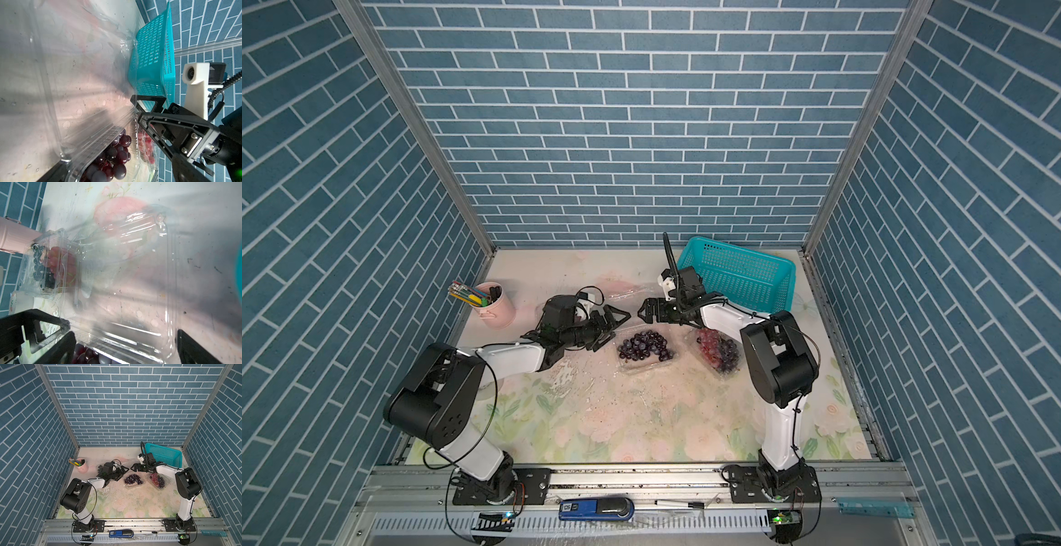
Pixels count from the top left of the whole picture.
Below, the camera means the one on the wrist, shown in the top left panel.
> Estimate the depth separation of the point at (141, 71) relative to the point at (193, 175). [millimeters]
approximately 198 mm
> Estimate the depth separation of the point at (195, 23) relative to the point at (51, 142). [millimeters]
approximately 346 mm
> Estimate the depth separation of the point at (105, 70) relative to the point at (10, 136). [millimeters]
approximately 121 mm
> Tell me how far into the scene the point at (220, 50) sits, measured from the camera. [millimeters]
approximately 583 mm
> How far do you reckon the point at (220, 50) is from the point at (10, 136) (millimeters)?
approximately 869 mm
